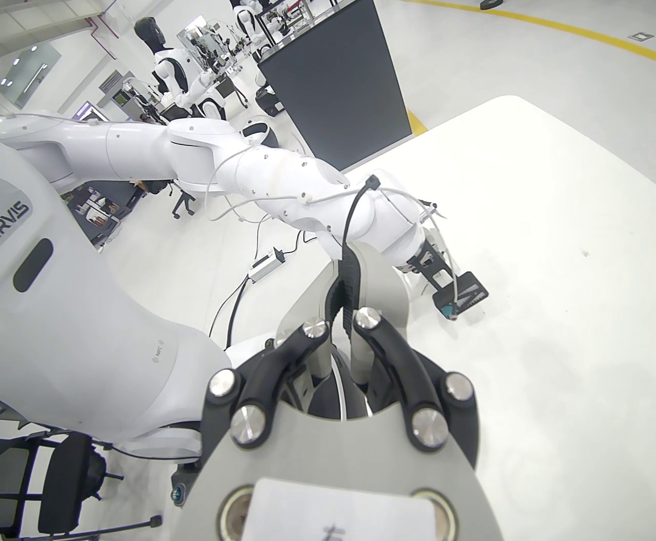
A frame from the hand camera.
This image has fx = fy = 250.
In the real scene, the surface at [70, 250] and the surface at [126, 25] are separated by 656.0 cm, point to point.
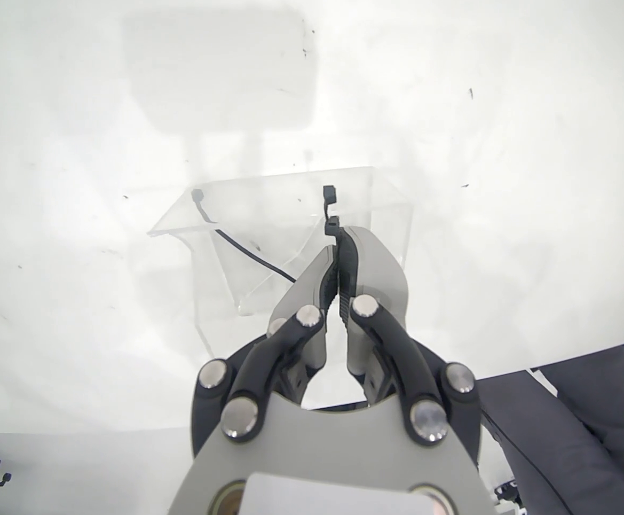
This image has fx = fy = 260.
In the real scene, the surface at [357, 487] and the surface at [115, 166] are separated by 14.1 cm, point to point.
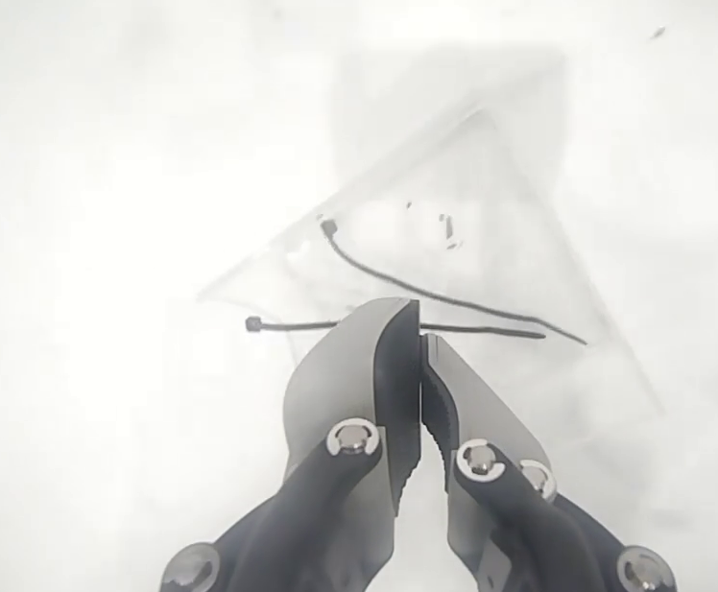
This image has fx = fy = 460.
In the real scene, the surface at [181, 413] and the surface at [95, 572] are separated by 15.7 cm, point to point.
